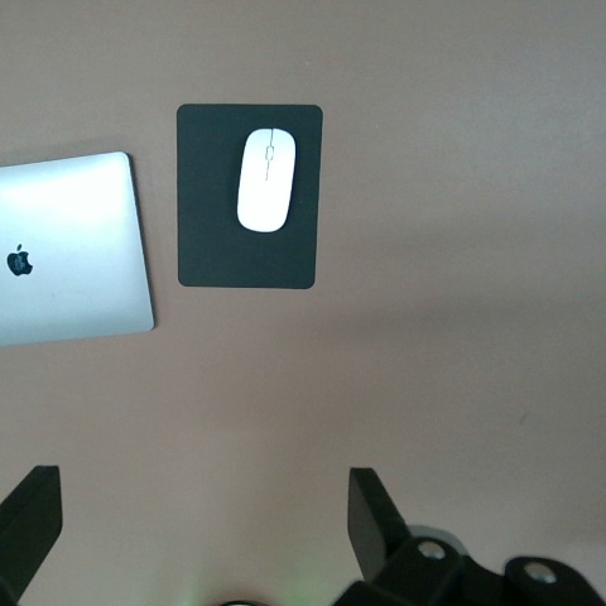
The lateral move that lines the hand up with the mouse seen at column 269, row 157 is 0.048 m to the right.
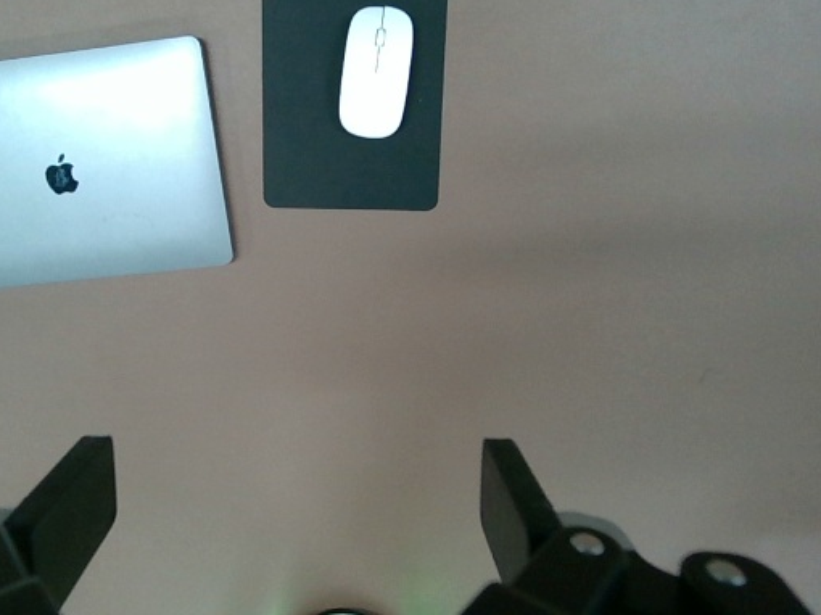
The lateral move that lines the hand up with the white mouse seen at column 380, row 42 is 0.048 m to the right.
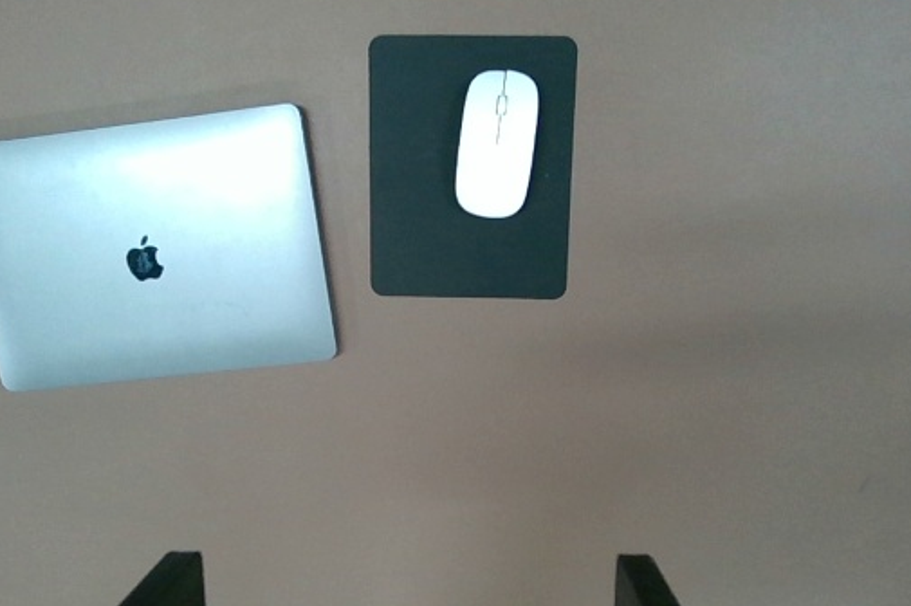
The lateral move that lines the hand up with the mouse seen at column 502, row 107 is 0.048 m to the right.
